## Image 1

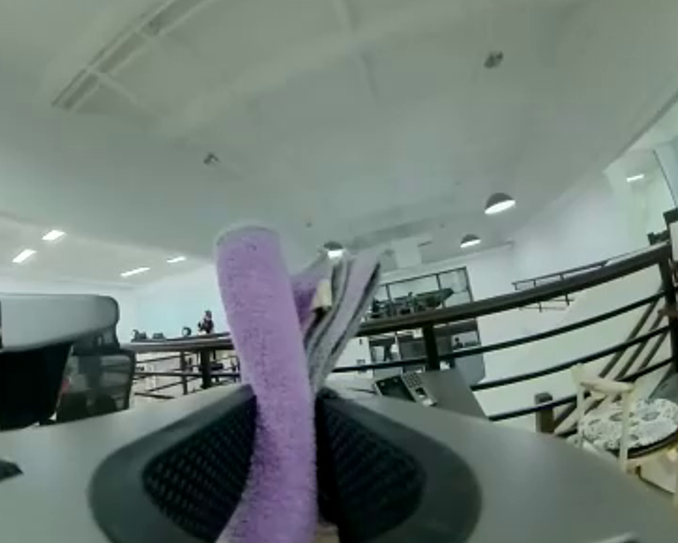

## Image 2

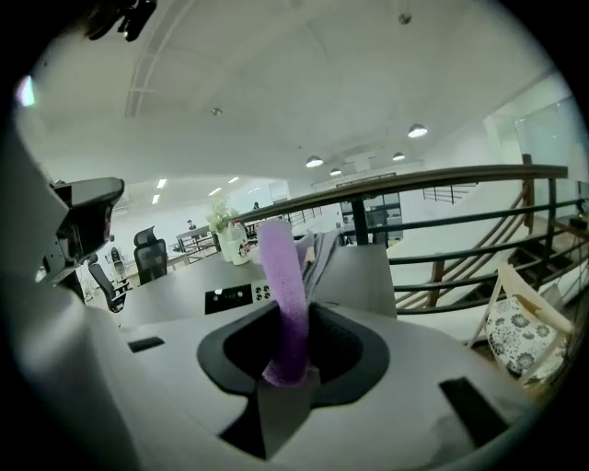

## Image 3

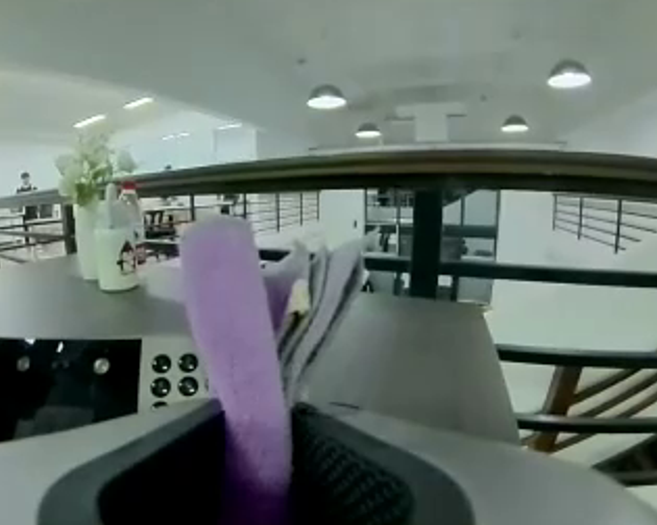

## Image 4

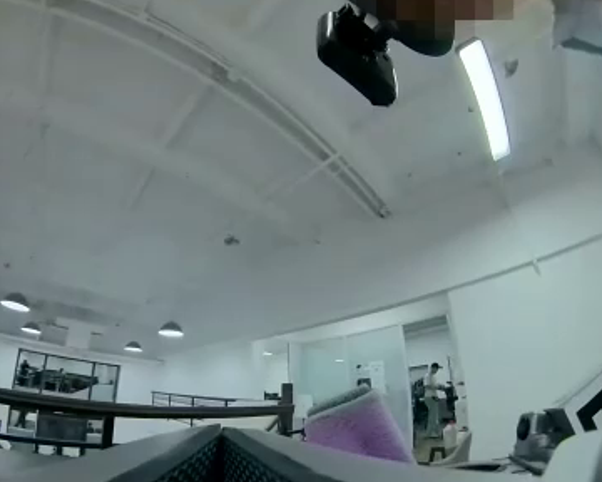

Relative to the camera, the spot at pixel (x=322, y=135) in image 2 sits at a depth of 13.3 ft.
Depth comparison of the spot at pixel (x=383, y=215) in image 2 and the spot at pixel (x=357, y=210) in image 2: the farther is the spot at pixel (x=383, y=215) in image 2.
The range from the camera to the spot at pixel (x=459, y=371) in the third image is 1.2 ft.
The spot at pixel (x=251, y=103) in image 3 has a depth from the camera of 15.0 ft.
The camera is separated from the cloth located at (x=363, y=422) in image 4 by 0.5 ft.
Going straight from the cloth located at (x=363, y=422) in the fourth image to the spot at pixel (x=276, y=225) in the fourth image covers 12.1 ft.
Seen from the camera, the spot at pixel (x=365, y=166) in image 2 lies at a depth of 17.0 ft.
